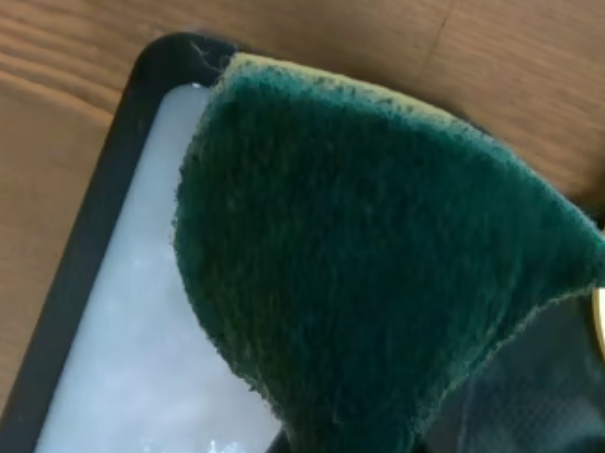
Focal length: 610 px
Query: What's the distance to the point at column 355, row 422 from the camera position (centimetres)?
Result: 6.9 centimetres
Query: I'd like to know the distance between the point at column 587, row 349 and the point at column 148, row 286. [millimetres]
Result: 234 millimetres
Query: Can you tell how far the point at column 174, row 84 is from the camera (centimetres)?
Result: 32.1 centimetres
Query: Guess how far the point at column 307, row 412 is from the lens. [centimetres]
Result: 6.9 centimetres
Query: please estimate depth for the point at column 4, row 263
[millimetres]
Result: 298 millimetres
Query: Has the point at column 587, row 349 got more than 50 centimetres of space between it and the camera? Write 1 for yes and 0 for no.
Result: 0
